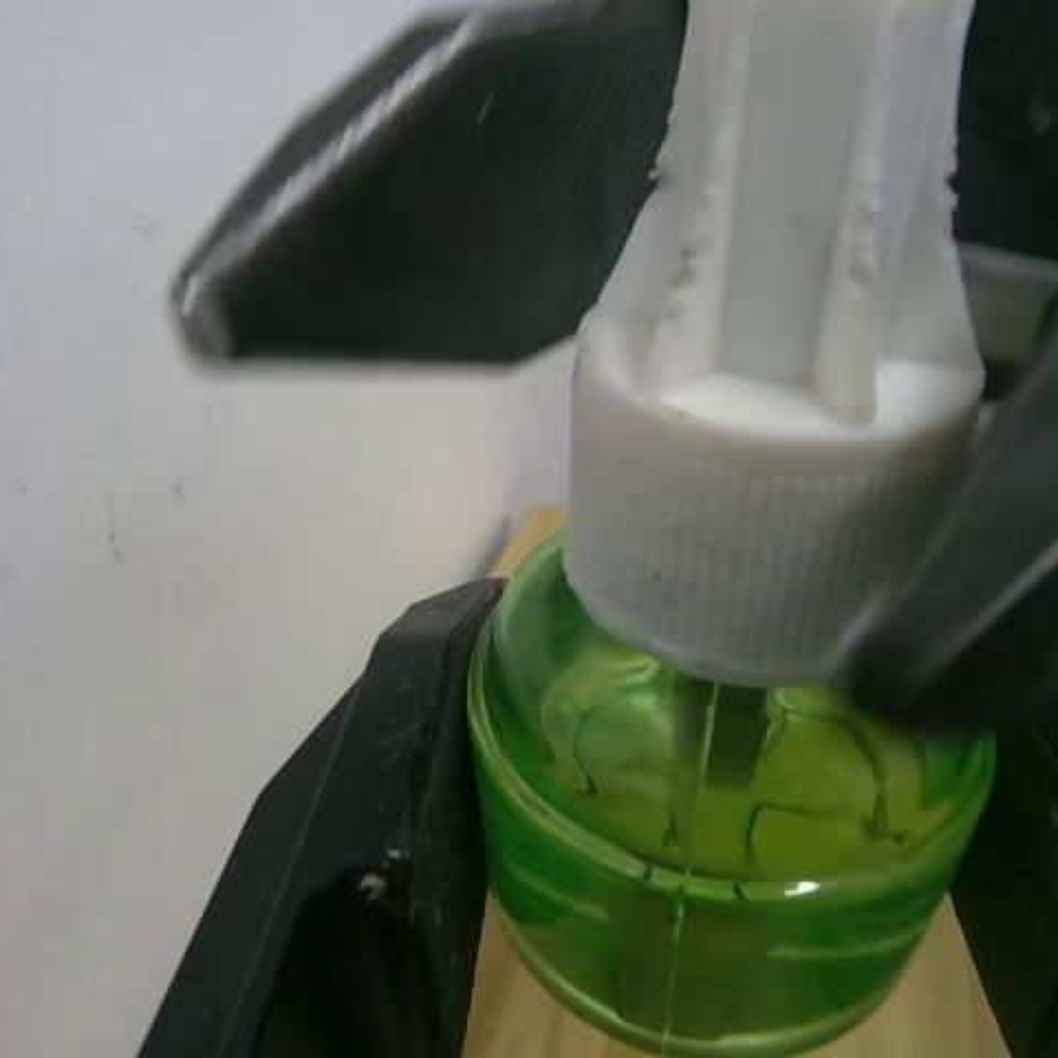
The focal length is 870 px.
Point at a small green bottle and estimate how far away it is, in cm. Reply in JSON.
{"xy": [721, 860], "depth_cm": 6.0}
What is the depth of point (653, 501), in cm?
5.4
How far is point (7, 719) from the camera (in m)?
0.23
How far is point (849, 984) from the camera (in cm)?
6.7
